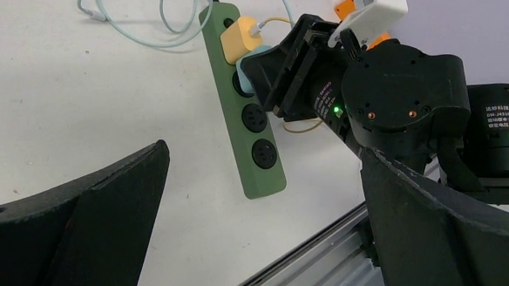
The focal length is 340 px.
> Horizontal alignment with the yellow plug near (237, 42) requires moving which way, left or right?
Left.
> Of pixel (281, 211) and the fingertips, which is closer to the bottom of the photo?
Pixel (281, 211).
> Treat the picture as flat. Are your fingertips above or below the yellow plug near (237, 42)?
Below.
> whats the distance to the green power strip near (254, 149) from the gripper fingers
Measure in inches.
10.0 in.
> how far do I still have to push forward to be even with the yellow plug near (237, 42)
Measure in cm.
22.7 cm.
